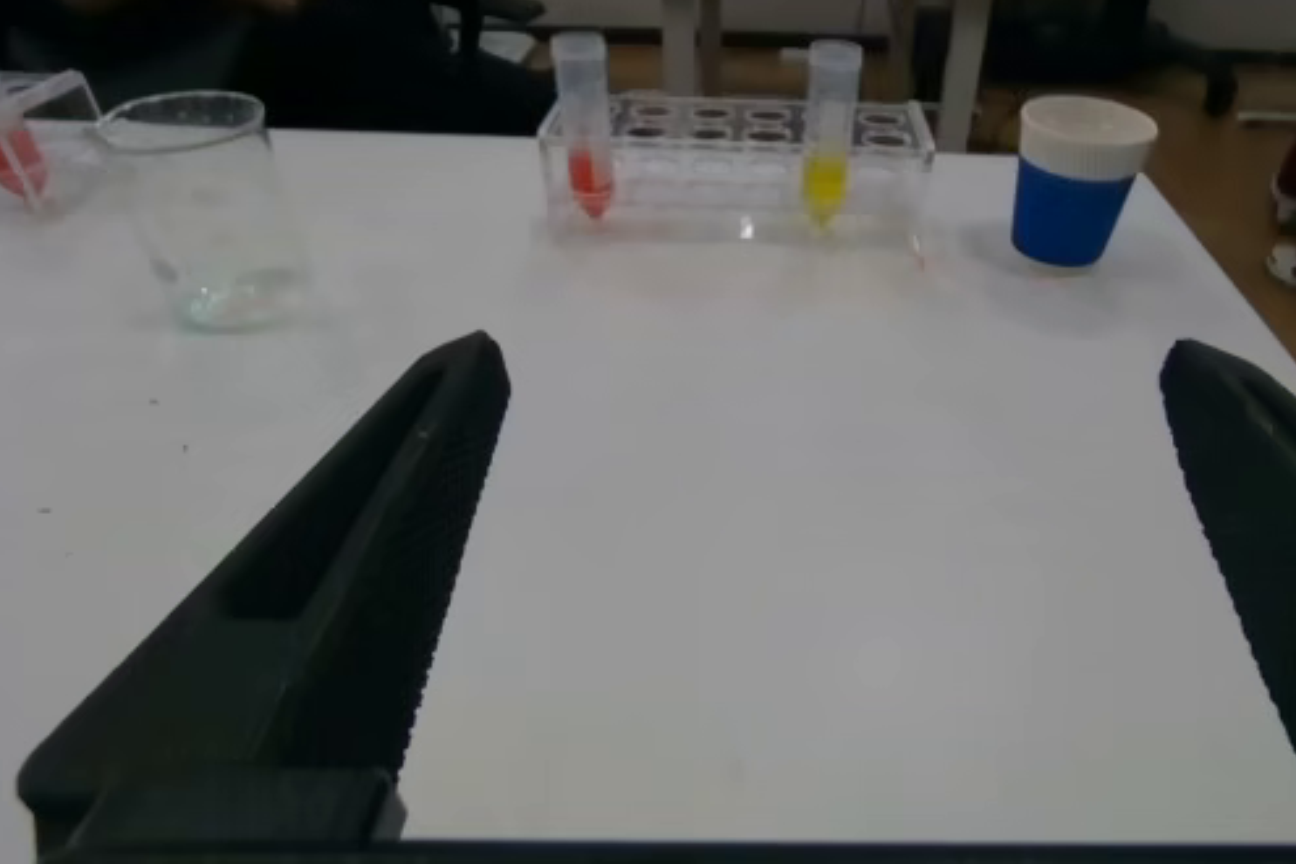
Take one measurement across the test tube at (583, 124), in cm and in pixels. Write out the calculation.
Actual size ≈ 10.9 cm
Opposite edges: (578, 31), (589, 214)
Apparent size = sqrt((589 - 578)^2 + (214 - 31)^2) = 183 px
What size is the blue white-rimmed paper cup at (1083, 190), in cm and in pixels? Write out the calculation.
Actual size ≈ 10.3 cm
Opposite edges: (1078, 264), (1091, 97)
Apparent size = sqrt((1091 - 1078)^2 + (264 - 97)^2) = 168 px
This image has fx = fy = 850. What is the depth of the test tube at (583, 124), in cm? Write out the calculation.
Depth = focal length * actual size / apparent size = 850 * 10.9 / 183 = 50.6 cm
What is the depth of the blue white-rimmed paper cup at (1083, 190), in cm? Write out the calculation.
Depth = focal length * actual size / apparent size = 850 * 10.3 / 168 = 52.1 cm
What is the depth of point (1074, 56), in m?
2.990
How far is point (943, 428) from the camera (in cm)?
42.4
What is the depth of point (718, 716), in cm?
29.9
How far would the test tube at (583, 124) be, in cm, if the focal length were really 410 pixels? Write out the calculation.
Depth = focal length * actual size / apparent size = 410 * 10.9 / 183 = 24.4 cm
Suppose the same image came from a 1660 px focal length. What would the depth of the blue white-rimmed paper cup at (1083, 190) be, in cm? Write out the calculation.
Depth = focal length * actual size / apparent size = 1660 * 10.3 / 168 = 101.8 cm
